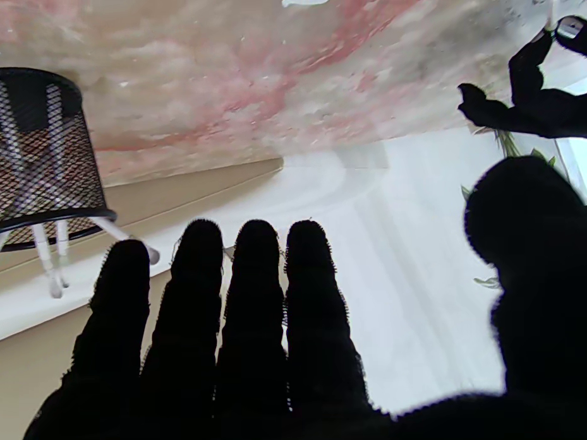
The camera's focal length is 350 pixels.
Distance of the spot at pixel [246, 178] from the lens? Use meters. about 0.584 m
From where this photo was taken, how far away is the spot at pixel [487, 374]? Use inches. about 28.3 in
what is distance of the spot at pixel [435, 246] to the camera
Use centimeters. about 72.7 cm
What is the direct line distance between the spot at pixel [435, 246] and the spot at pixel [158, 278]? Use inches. about 21.1 in
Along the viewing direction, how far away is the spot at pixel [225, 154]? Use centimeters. about 50.3 cm
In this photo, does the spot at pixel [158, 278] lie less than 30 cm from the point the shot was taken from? no
